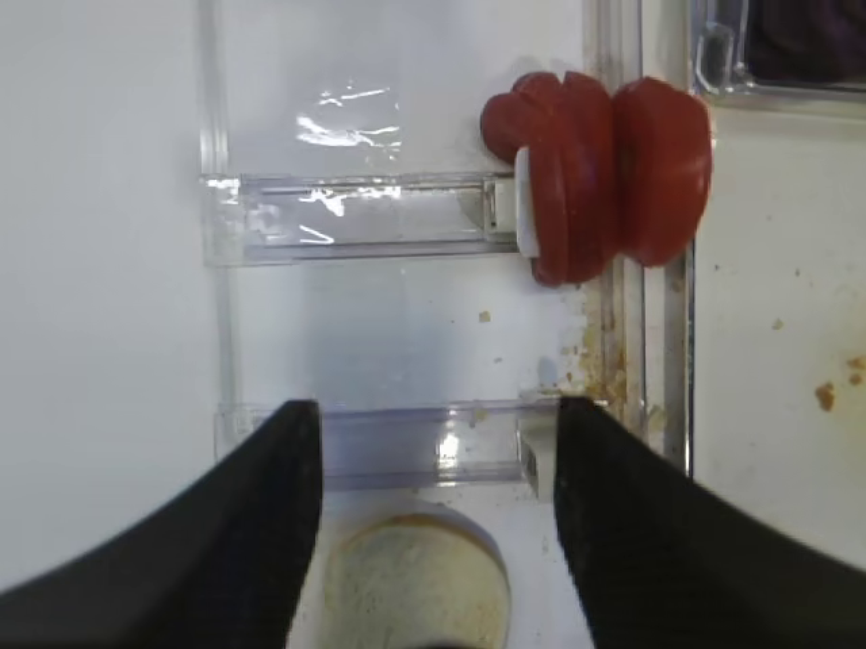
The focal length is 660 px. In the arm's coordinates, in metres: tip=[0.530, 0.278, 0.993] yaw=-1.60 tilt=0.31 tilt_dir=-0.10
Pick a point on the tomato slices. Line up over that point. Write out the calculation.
Tomato slices: pixel (602, 189)
Spot straight below the gripper: (424, 329)
Error right in the picture: about 0.062 m
Error up in the picture: about 0.056 m
Picture right, in the arm's axes = (cos(yaw), sin(yaw)) = (cos(-1.60), sin(-1.60)) = (-0.029, -1.000)
Picture up, in the arm's axes = (-sin(yaw), cos(yaw)) = (1.000, -0.029)
Move = error right * picture right + error up * picture up = 0.062 * (-0.029, -1.000) + 0.056 * (1.000, -0.029) = (0.054, -0.064) m
New position = tip + move = (0.530, 0.278) + (0.054, -0.064) = (0.584, 0.214) m
Length of the move = sqrt(0.054^2 + (-0.064)^2) = 0.084 m
Already lined up (within 0.02 m)? 0.084 >= 0.02, so no
